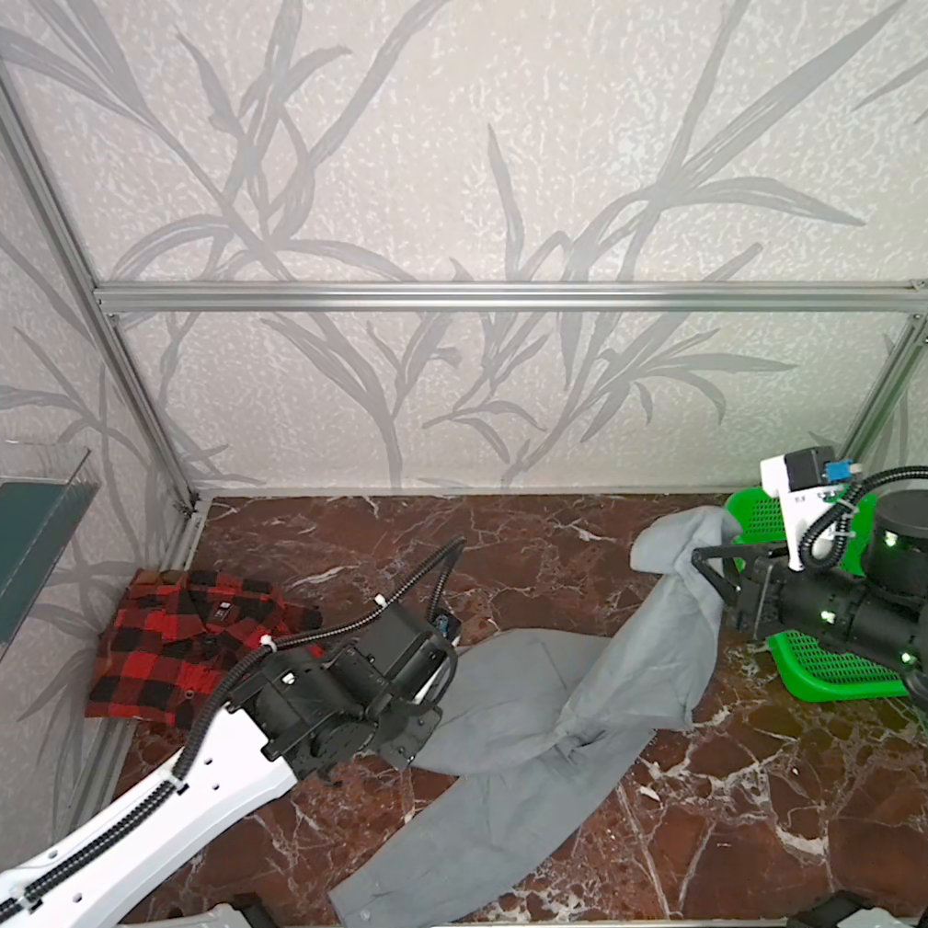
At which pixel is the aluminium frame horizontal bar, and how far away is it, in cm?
(107, 293), 96.4 cm
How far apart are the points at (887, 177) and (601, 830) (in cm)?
91.7
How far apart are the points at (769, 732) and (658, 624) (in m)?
0.395
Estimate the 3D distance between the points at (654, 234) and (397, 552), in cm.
62.6
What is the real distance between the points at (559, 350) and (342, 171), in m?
0.403
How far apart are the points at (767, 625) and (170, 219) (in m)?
0.896
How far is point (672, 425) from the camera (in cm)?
119.4
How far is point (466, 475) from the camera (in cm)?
126.7
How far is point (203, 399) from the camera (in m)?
1.131
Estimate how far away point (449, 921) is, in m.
0.793
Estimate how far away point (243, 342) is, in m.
1.052
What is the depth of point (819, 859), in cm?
84.8
